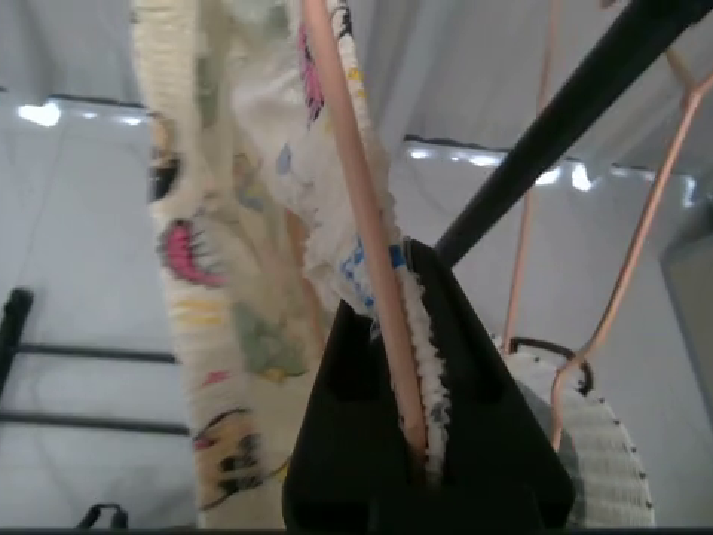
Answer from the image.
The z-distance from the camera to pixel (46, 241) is 45 inches.
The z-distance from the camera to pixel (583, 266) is 56 inches.
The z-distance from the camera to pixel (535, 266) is 54 inches.
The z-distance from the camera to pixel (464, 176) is 57 inches.
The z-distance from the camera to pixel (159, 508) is 38 inches.
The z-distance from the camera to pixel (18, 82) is 47 inches.
